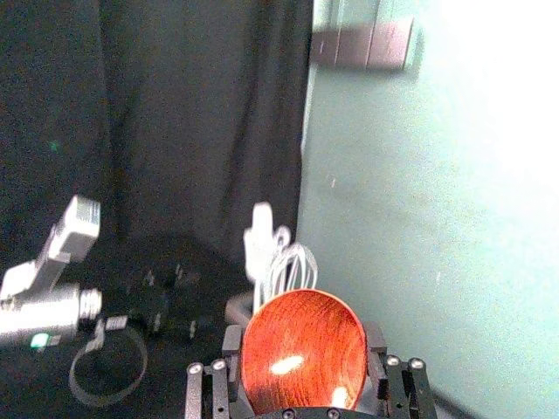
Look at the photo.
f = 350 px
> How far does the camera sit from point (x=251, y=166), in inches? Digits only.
37.5
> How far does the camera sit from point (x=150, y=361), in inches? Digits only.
19.0
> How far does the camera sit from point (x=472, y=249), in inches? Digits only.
28.0
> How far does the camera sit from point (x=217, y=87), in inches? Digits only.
32.8
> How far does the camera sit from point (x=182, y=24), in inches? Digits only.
29.2
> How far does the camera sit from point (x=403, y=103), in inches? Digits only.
30.3
